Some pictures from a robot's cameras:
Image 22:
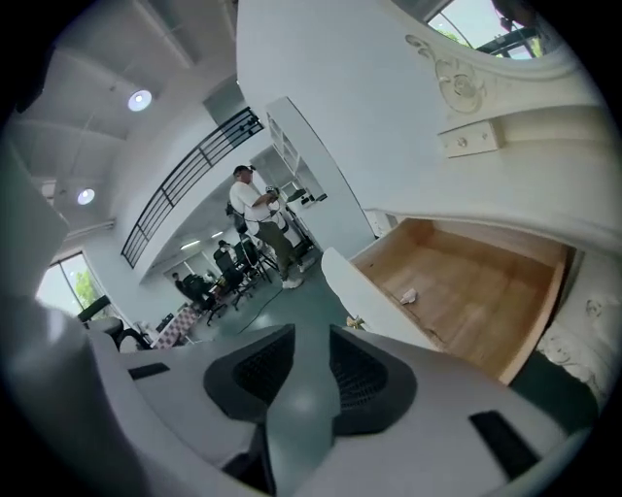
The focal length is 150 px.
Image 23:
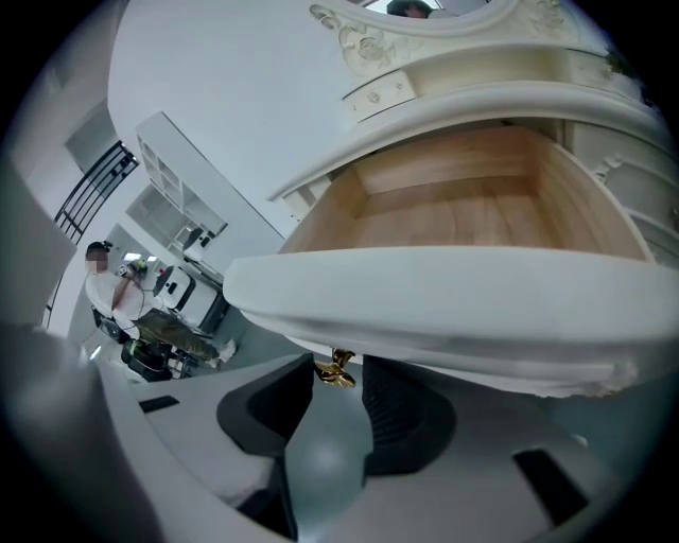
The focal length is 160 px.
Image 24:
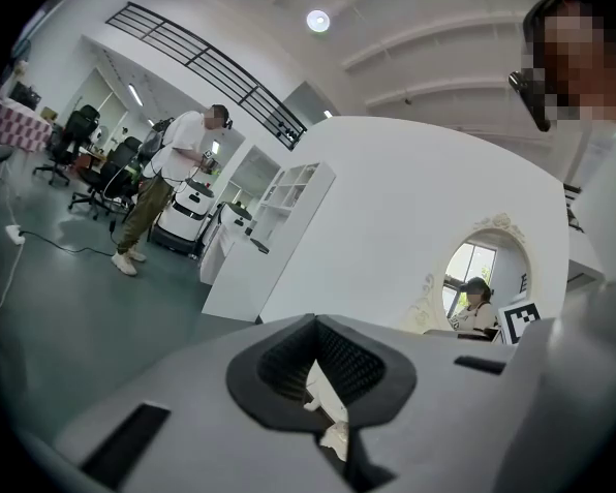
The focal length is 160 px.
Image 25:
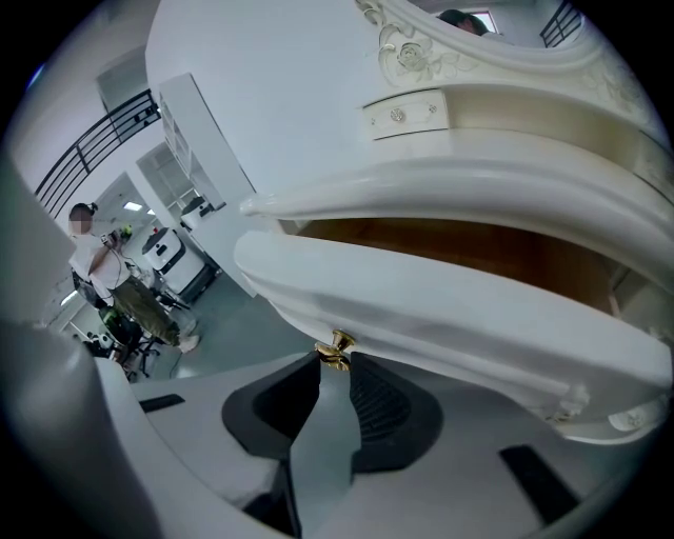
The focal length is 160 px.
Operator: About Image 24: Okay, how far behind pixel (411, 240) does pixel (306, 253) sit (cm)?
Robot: 63
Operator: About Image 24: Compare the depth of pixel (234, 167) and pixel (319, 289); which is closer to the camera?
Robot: pixel (319, 289)
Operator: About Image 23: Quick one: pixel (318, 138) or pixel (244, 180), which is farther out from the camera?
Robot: pixel (244, 180)
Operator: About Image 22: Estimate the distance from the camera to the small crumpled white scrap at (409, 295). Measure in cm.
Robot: 24
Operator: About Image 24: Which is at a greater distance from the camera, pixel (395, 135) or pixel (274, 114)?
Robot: pixel (274, 114)
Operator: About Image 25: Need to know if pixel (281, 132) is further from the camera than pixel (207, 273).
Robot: Nope
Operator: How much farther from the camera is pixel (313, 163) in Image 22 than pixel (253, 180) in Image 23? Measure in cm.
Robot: 39
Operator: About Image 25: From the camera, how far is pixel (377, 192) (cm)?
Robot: 8
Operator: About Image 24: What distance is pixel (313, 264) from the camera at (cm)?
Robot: 137
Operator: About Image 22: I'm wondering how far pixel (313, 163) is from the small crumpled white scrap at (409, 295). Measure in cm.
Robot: 142
